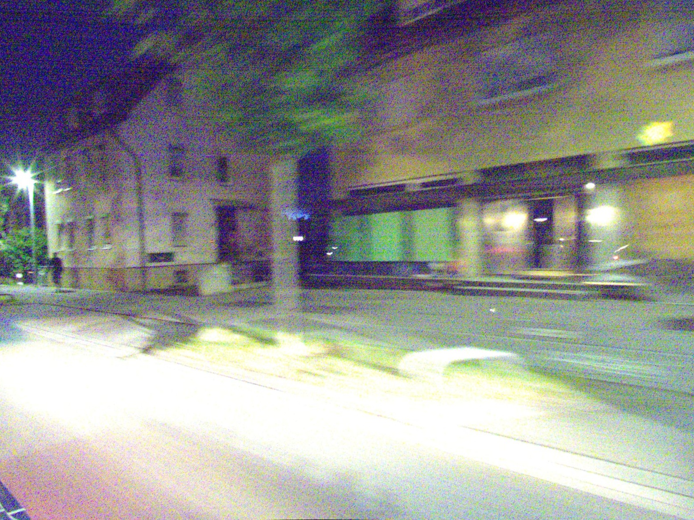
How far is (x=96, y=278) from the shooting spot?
1918cm

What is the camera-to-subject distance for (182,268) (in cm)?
1954

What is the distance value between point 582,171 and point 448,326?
5111mm

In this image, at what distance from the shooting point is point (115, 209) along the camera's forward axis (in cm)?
1793

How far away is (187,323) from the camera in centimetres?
950

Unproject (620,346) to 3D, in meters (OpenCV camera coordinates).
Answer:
(3.55, 1.10, 5.83)

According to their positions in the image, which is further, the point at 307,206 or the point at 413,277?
the point at 307,206

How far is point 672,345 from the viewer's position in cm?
582

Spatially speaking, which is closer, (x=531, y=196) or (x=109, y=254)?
(x=531, y=196)

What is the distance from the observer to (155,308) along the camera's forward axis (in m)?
12.4

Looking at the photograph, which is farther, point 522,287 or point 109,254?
point 109,254

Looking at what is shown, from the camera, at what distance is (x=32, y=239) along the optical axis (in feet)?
92.8

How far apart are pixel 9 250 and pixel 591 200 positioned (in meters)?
32.9

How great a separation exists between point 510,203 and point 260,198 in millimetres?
14334

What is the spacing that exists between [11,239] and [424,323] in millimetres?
32698

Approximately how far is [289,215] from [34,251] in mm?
29199

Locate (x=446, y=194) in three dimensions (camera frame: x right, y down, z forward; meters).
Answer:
(2.67, -1.72, 11.81)

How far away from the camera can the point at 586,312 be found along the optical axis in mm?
8323

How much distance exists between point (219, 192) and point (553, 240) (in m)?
15.0

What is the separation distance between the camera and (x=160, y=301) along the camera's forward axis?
1440cm

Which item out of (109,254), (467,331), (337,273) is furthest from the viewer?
(109,254)

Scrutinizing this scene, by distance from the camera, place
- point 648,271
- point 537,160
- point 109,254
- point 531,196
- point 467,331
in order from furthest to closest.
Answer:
point 109,254 → point 531,196 → point 537,160 → point 648,271 → point 467,331

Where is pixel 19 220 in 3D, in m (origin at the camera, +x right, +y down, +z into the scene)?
(-30.72, -3.59, 39.03)
